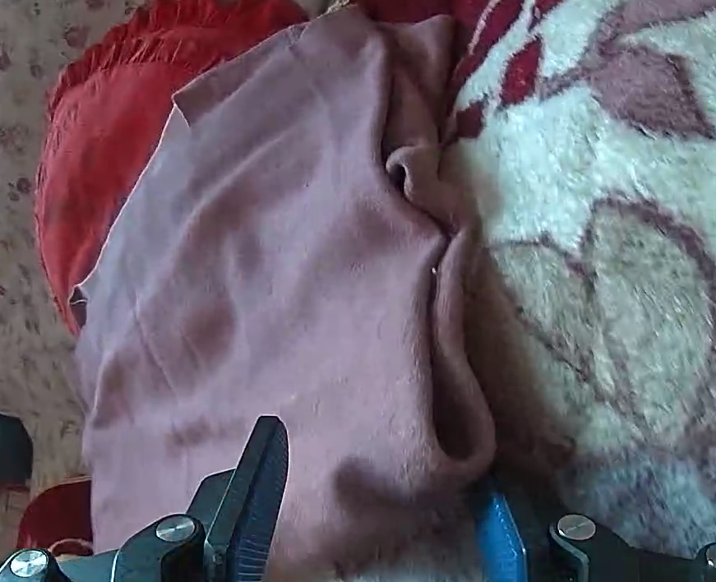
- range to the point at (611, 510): 8.5 cm
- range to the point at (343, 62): 22.5 cm
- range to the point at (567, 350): 10.8 cm
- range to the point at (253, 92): 25.2 cm
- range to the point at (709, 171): 8.6 cm
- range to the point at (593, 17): 12.8 cm
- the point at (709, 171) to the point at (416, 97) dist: 13.4 cm
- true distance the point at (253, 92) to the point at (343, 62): 5.6 cm
